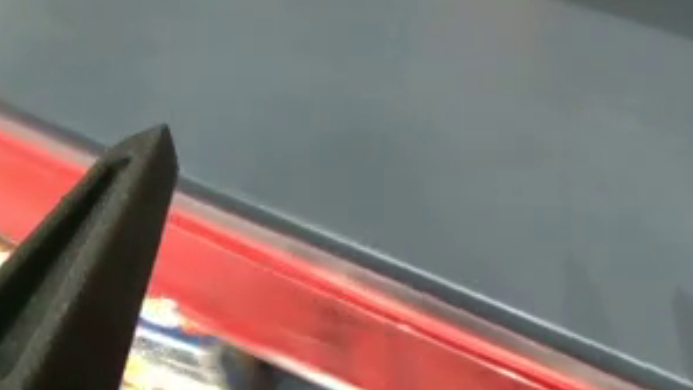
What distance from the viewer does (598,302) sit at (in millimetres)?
223

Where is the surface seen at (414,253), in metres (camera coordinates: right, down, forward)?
(0.021, 0.018, 0.236)

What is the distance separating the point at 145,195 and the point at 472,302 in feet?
0.443

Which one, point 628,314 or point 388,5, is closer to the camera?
point 628,314

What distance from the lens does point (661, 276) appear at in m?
0.227

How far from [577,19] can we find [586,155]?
0.229 ft

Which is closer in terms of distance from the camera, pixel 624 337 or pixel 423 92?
pixel 624 337

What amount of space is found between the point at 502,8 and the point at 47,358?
255 mm

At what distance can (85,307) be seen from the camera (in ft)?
0.303

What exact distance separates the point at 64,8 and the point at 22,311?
0.244 m

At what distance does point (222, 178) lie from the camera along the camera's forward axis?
254 mm

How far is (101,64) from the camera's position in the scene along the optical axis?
0.290m

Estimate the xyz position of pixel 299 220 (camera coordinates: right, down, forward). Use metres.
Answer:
(-0.014, 0.008, 0.243)

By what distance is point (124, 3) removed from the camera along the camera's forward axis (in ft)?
1.010

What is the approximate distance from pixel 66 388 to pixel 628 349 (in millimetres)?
169

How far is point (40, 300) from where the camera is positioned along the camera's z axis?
0.304 feet

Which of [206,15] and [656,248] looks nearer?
[656,248]

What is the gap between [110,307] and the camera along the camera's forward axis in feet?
0.328

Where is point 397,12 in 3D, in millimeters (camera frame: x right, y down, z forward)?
(21, -72, 302)

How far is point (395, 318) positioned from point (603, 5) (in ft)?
0.524

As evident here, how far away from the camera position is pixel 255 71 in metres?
0.285
